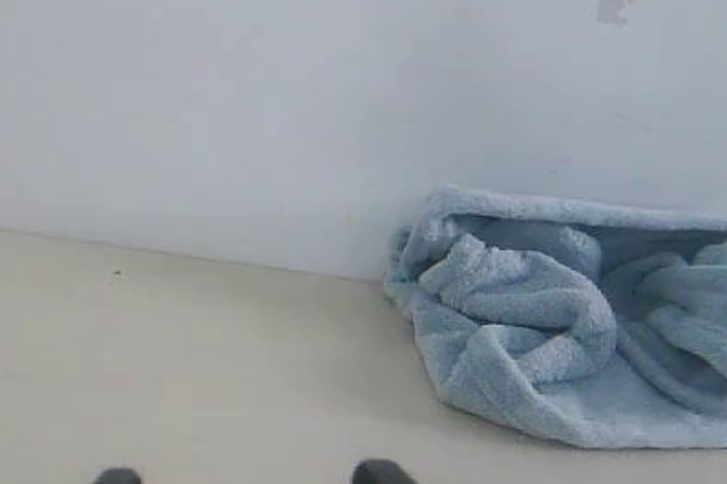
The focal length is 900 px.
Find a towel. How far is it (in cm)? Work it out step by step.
Location: (589, 326)
Opposite edges: (597, 446), (623, 208)
Apparent span = √((623 - 597)² + (446 - 208)²) = 239 px
Actual span ≈ 15.0 cm
Depth = focal length × actual span / apparent span = 900 × 15.0 / 239 = 56.5 cm
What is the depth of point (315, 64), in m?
0.628
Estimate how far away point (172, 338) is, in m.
0.568
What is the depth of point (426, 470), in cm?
48.6
